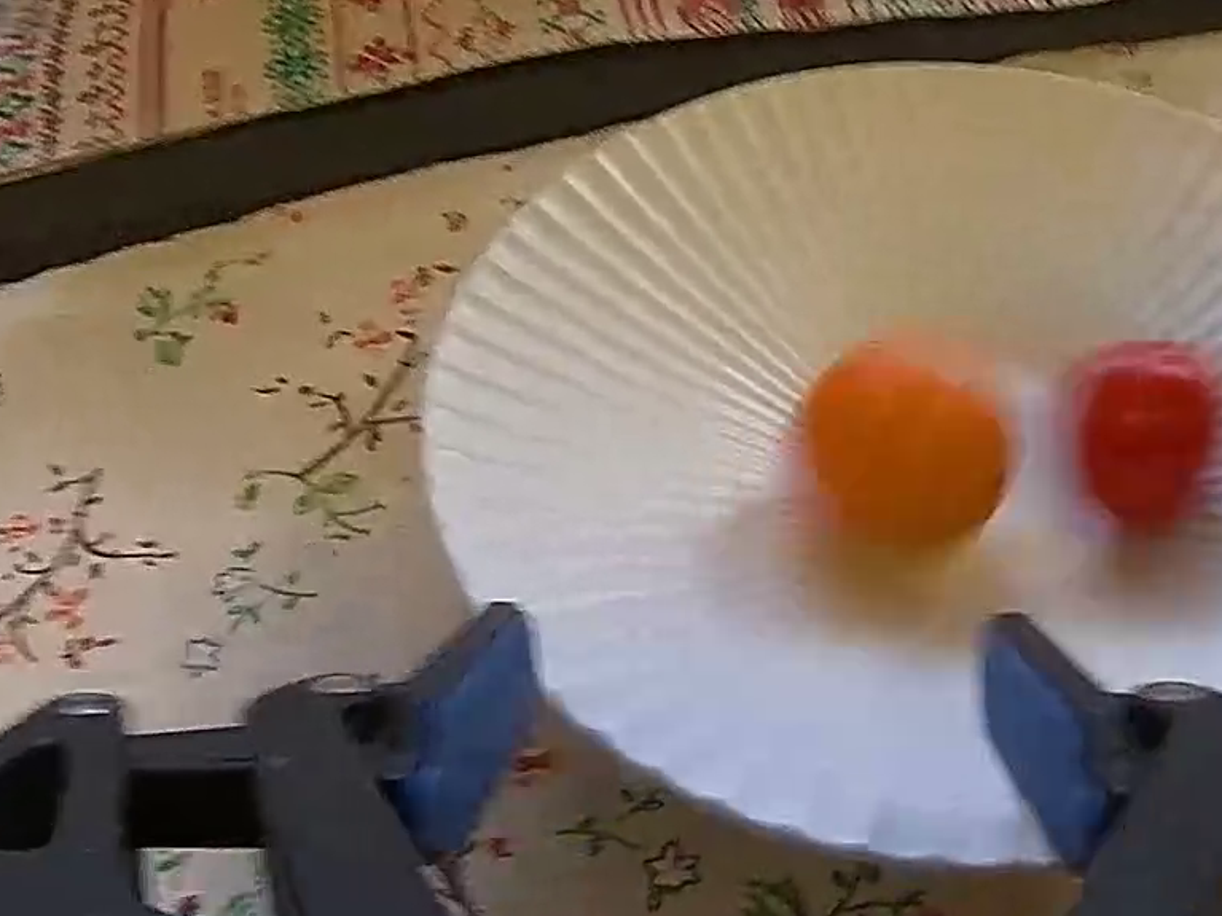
Question: Looking at the picture, what's the actual width of the orange fruit in mm? Tell me briefly.
Answer: Just about 38 mm.

Question: What's the depth of the red tomato at column 1151, row 402 in this frame in mm? Tell me briefly.
Answer: Looks like 212 mm.

Question: distance camera the orange fruit
Answer in mm. Tell me briefly.
Answer: Its depth is about 214 mm.

